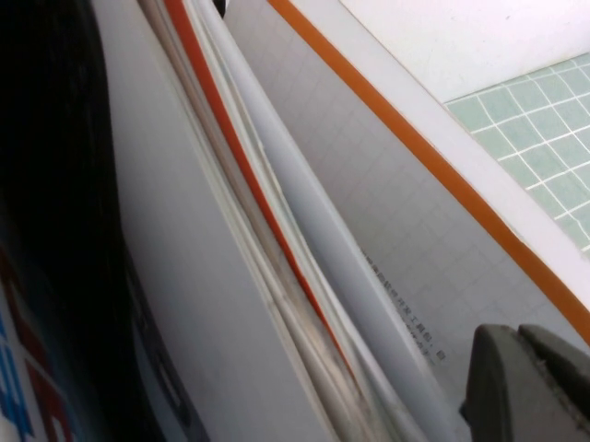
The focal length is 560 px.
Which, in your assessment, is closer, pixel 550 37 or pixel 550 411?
pixel 550 411

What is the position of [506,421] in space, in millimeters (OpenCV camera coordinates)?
(30, 28, 81)

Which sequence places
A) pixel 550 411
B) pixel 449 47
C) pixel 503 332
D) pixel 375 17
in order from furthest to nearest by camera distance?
1. pixel 449 47
2. pixel 375 17
3. pixel 503 332
4. pixel 550 411

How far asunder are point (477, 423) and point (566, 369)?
2.2 cm

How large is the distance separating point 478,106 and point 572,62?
23.8 centimetres

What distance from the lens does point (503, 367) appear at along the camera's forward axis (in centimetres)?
9.4

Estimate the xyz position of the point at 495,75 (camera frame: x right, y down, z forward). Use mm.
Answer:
(245, -187, 698)

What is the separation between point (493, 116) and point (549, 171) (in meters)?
0.095

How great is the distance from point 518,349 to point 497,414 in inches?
0.60

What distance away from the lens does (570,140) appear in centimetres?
71.2

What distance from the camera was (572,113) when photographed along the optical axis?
0.749 m

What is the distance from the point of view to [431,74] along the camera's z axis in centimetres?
58.4

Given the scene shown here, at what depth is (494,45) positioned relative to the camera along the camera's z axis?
0.615 m

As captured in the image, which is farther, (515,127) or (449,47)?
(515,127)

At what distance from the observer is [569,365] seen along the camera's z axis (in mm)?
95

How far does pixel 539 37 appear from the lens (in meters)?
0.674

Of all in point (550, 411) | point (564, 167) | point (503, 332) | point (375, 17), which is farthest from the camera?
point (564, 167)

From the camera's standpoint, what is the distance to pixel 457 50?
1.867 feet

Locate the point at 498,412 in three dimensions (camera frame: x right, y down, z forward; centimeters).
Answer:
(3.2, 3.0, 9.0)

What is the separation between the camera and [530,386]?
88 mm

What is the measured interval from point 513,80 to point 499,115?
8.4cm

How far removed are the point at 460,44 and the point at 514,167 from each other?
0.547 ft

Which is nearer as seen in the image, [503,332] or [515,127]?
[503,332]
